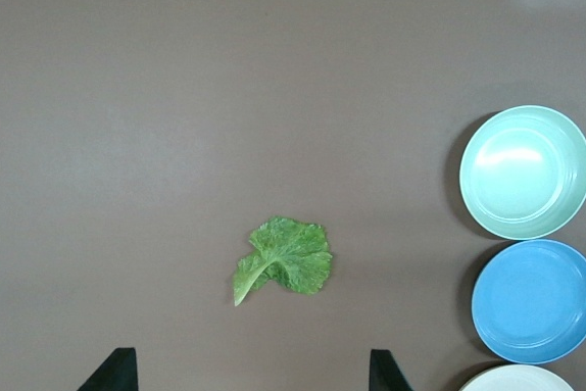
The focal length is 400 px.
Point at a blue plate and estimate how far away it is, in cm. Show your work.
Position in the image: (536, 290)
Opposite edges: (535, 240), (535, 363)
Size in pixels = 363 - 240 = 123 px
Physical size ≈ 19.8 cm
Distance = focal length * physical size / size in pixels = 400 * 19.8 / 123 = 64.4 cm
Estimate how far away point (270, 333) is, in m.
0.633
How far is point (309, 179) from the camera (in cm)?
60.8
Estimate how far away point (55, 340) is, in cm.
63.1
